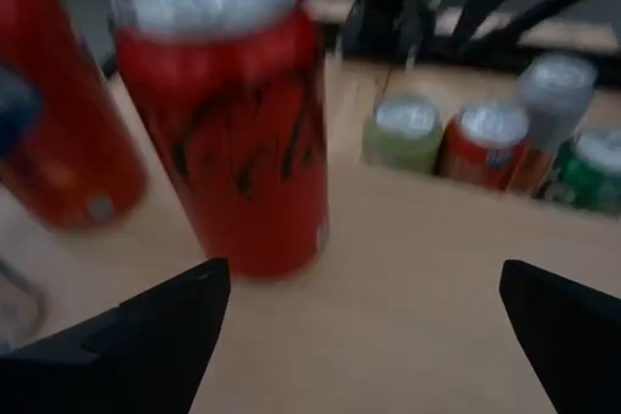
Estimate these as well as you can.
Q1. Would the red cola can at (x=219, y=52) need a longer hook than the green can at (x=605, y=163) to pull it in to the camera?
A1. No

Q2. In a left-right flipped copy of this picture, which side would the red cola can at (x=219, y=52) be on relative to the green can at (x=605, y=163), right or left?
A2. Right

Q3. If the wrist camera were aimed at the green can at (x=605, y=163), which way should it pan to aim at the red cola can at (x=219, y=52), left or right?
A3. Left

